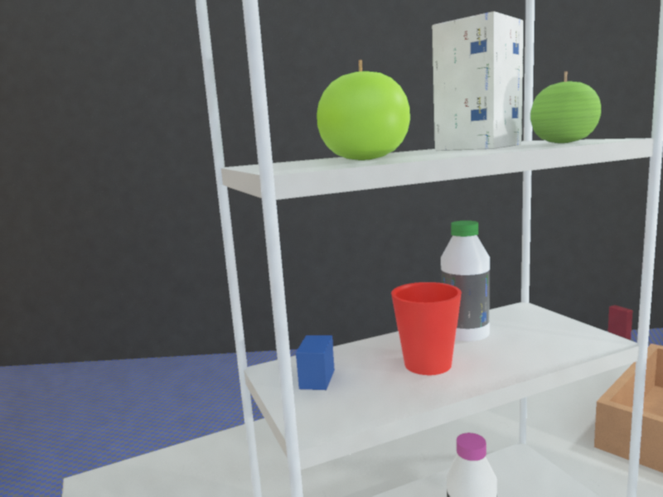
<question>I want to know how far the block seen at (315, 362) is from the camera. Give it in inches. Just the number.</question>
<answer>19.3</answer>
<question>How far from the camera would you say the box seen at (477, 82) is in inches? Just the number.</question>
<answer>19.8</answer>
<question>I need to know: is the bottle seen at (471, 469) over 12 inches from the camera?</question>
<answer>yes</answer>
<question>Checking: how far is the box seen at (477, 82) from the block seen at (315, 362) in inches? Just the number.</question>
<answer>12.6</answer>
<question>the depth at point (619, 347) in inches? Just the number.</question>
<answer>21.4</answer>
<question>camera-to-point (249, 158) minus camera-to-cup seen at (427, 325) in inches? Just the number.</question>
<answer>90.6</answer>
